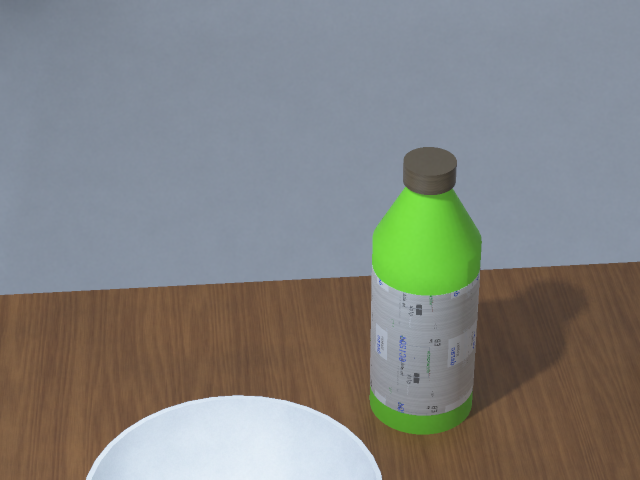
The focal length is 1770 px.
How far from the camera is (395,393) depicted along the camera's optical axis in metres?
1.053

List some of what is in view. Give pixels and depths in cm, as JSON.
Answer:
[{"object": "bottle", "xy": [424, 301], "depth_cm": 100.8}]

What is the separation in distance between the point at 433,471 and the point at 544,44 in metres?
2.298

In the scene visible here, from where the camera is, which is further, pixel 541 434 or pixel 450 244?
pixel 541 434

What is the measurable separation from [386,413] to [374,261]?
0.104 m

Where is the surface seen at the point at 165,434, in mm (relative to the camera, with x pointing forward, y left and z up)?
(1013, 88, -111)

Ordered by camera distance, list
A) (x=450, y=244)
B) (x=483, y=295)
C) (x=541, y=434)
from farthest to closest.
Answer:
(x=483, y=295)
(x=541, y=434)
(x=450, y=244)

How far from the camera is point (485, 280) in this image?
1.194 meters

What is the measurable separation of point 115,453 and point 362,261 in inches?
67.61

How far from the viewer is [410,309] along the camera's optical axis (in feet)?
3.324

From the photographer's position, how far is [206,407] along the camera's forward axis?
1019mm

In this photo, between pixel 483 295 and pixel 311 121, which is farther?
pixel 311 121

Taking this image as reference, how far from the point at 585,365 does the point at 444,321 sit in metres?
0.143

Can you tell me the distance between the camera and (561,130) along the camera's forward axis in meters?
3.007

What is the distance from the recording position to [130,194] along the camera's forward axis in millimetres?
2848

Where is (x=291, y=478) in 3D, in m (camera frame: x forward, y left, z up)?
(1.014, 0.016, -0.137)

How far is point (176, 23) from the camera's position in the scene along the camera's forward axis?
130.95 inches

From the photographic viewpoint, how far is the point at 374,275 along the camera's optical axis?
1025 mm
